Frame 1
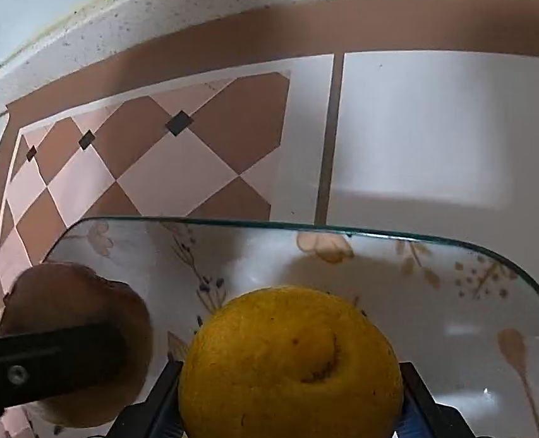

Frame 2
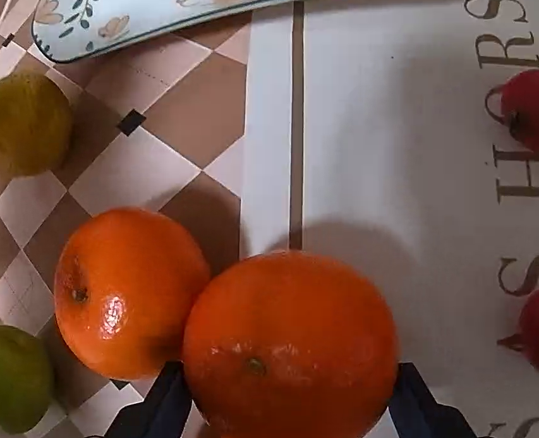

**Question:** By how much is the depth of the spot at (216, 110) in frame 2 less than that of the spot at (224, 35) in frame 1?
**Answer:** 3.2 cm

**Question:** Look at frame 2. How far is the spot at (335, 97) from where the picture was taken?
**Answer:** 14.8 cm

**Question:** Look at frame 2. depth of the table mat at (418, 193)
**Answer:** 13.1 cm

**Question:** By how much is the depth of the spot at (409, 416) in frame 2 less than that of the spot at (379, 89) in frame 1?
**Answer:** 6.5 cm

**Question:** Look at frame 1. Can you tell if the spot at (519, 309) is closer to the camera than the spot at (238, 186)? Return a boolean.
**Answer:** True

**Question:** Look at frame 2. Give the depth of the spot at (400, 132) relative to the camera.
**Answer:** 13.7 cm

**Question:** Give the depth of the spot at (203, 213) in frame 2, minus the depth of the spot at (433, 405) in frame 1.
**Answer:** 7.8 cm

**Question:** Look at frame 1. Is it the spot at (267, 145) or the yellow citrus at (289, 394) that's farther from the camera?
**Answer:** The spot at (267, 145)

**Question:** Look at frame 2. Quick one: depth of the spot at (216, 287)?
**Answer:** 10.6 cm

